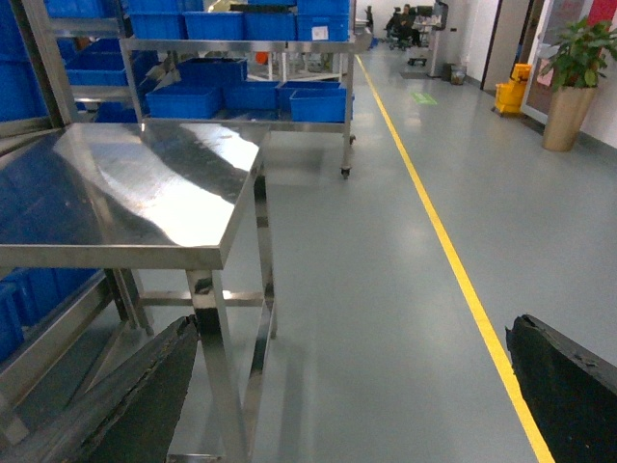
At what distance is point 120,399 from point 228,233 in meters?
0.502

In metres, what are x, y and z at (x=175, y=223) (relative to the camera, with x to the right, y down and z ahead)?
(-0.204, -0.026, 0.572)

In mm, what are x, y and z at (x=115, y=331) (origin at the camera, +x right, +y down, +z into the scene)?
(-693, 316, 1346)

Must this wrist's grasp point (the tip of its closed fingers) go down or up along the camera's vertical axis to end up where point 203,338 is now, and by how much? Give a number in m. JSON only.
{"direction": "down", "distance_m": 0.127}

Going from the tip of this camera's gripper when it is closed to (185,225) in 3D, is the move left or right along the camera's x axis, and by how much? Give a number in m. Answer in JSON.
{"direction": "left", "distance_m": 0.197}

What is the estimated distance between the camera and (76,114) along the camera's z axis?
3.429ft

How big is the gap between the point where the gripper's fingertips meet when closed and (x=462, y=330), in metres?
1.514

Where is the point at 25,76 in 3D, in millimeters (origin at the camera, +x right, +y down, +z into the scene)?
(-729, -416, 976)

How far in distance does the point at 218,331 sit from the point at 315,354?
83.6cm

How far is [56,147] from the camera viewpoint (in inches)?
34.62

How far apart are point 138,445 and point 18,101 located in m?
1.196

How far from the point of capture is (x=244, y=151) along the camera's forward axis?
0.854m

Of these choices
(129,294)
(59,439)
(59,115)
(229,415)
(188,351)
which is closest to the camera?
(59,439)

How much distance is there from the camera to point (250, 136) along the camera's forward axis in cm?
94.8

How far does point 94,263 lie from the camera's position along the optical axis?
0.521 meters

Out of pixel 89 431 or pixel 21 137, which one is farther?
pixel 21 137

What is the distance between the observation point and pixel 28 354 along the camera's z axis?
968 millimetres

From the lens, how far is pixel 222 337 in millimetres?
597

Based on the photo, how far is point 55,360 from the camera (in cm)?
106.9

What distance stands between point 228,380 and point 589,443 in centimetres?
65.2

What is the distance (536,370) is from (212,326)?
54.4 cm

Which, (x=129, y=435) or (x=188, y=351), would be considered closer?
(x=129, y=435)

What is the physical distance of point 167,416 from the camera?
0.084 metres

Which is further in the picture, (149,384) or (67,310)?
(67,310)

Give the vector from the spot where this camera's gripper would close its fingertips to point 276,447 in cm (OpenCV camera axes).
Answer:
(-11.5, 55.4, 97.7)

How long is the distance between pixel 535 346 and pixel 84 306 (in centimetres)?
135.4

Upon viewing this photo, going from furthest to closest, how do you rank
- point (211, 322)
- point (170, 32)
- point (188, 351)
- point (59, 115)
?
point (170, 32) > point (59, 115) > point (211, 322) > point (188, 351)
